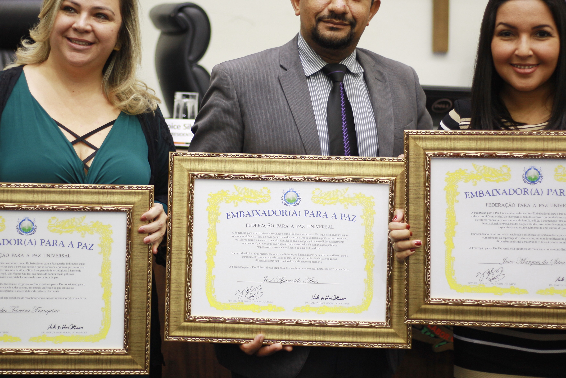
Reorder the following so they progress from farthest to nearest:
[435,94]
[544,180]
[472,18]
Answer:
1. [472,18]
2. [435,94]
3. [544,180]

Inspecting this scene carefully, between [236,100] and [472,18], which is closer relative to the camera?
[236,100]

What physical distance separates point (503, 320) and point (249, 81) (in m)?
0.73

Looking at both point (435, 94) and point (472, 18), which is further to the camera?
point (472, 18)

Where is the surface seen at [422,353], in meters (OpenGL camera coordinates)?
(0.45, -0.53, -1.90)

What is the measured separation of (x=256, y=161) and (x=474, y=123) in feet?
1.78

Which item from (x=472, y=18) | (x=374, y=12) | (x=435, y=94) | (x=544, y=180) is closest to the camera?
(x=544, y=180)

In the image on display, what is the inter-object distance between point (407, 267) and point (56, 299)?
708 mm

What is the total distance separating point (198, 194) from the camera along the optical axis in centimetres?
115

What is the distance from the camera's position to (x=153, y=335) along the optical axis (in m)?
1.32

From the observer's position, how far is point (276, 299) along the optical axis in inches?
45.6

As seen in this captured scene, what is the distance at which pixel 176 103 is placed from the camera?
2.39 metres

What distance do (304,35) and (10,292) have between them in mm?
845

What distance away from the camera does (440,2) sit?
4018 mm

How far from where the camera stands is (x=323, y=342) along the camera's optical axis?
116 cm

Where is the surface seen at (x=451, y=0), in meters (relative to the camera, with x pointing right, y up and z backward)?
(1.24, 1.38, -4.10)

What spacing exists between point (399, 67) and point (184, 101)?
1191 mm

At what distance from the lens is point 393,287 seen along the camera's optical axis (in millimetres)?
1160

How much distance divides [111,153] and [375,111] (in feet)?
1.98

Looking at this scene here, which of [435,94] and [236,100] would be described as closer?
[236,100]

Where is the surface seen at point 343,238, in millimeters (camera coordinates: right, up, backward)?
(122, -98, -1153)

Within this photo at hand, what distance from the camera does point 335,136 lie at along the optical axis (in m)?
1.27

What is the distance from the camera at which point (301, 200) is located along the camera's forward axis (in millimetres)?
1143
